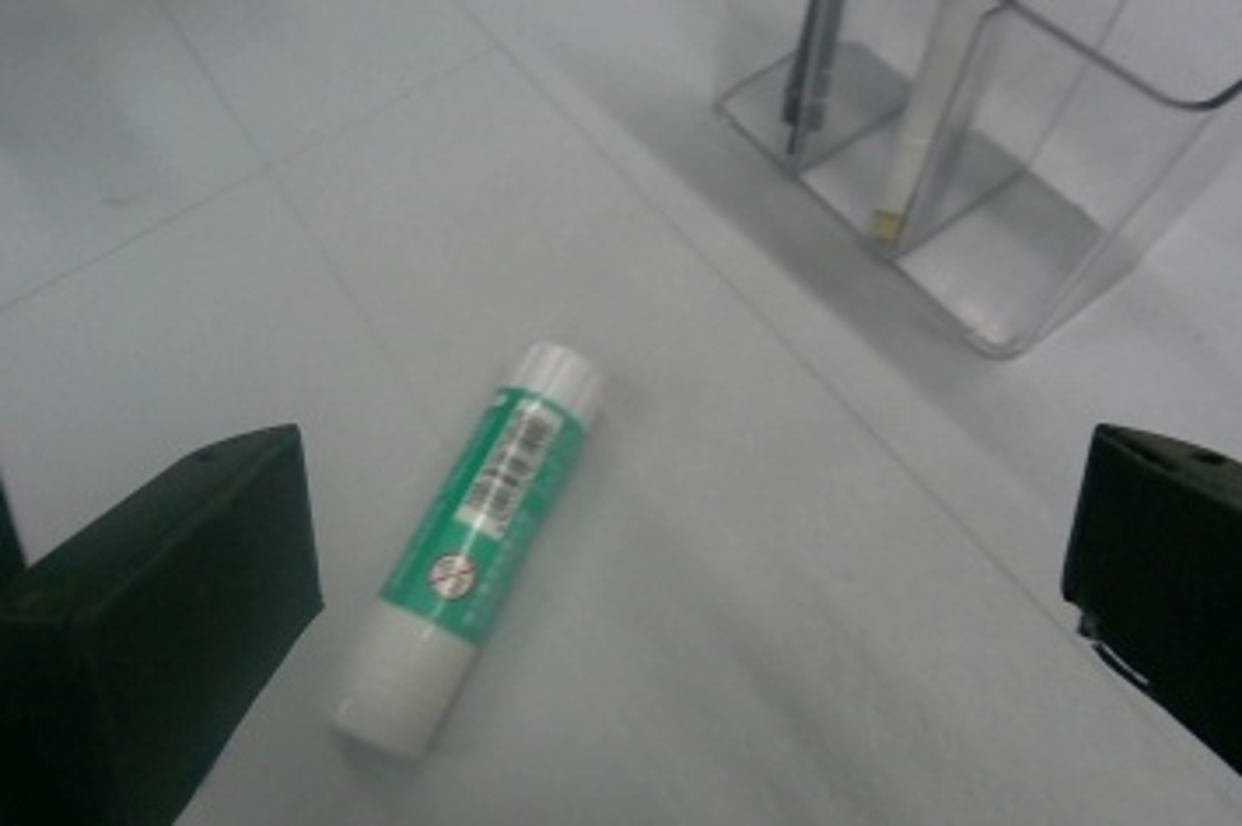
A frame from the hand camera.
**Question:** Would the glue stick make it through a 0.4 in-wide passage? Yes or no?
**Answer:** no

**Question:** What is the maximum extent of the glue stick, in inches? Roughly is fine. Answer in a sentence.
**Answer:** I'd say 4 in.

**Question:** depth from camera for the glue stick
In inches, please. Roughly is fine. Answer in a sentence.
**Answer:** It's about 7 in away.

